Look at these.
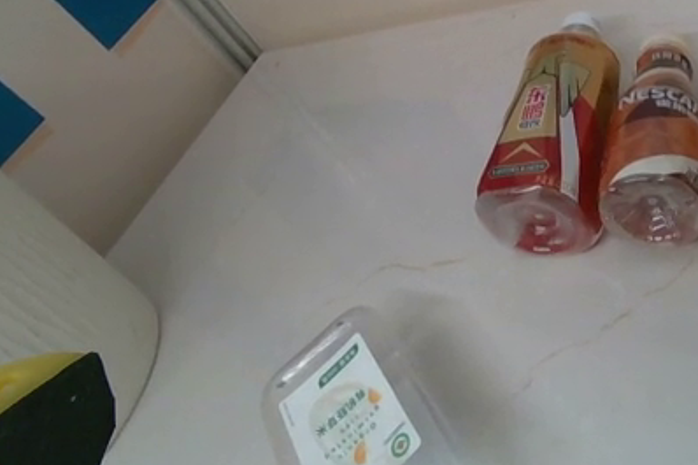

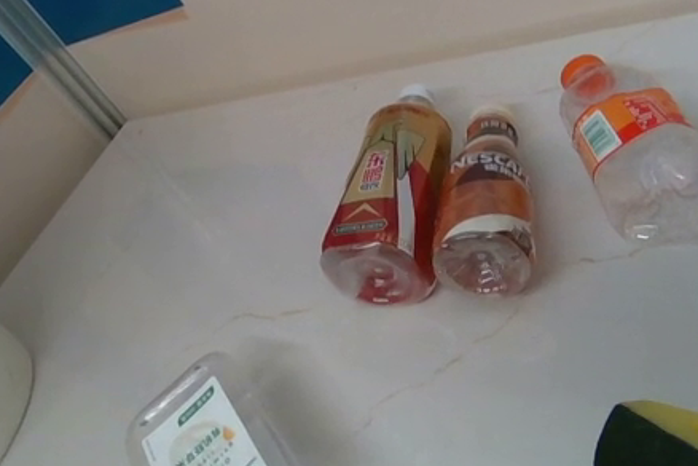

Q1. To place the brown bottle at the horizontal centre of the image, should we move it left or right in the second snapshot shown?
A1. Left

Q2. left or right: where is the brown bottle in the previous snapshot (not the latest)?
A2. Right

